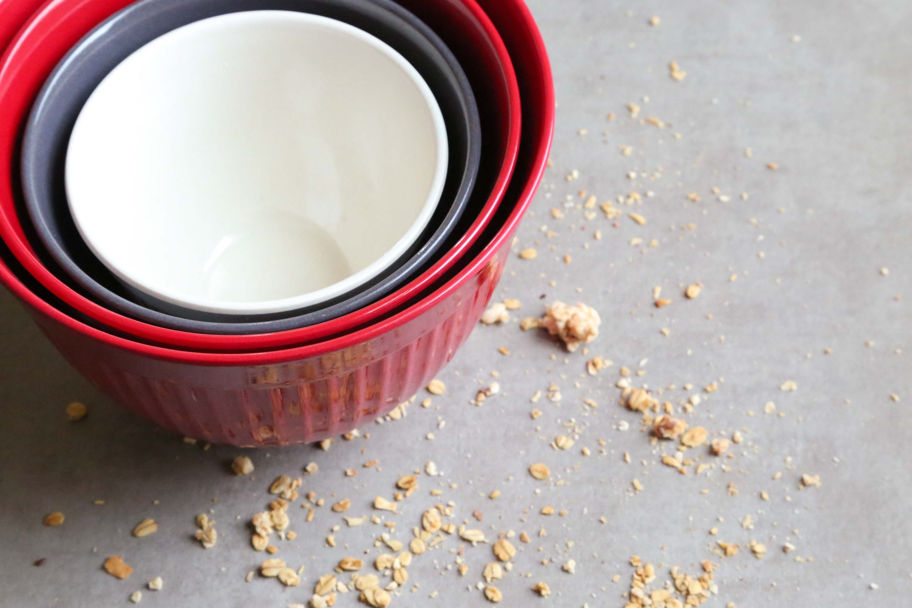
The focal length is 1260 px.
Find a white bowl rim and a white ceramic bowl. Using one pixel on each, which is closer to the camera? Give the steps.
White bowl rim: pixel (351, 278), depth ≈ 39.6 cm
White ceramic bowl: pixel (257, 161), depth ≈ 50.4 cm
Comparison: 39.6 < 50.4
Answer: white bowl rim
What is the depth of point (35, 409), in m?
0.495
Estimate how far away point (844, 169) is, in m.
0.585
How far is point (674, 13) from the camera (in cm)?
62.5
